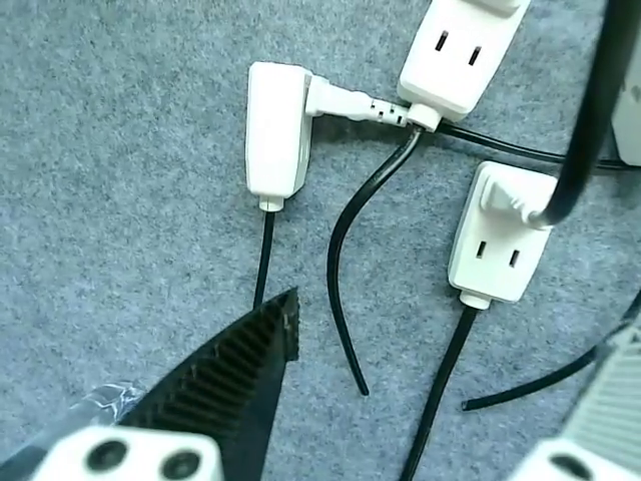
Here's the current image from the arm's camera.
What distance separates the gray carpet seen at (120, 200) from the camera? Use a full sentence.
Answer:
The estimated depth of the gray carpet seen at (120, 200) from the camera is 0.21m.
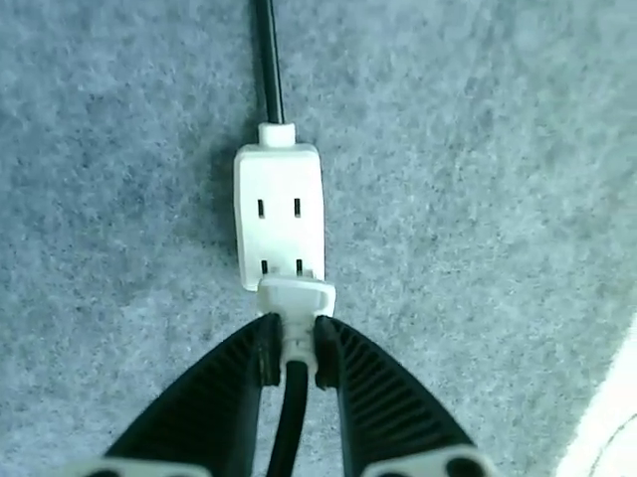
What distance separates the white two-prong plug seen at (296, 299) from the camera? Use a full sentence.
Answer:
The estimated depth of the white two-prong plug seen at (296, 299) from the camera is 0.13m.
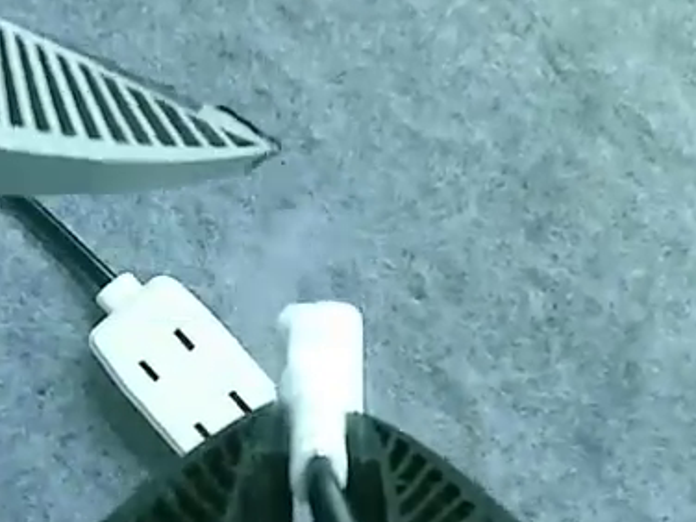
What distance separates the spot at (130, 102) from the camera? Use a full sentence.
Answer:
The estimated depth of the spot at (130, 102) from the camera is 0.12m.
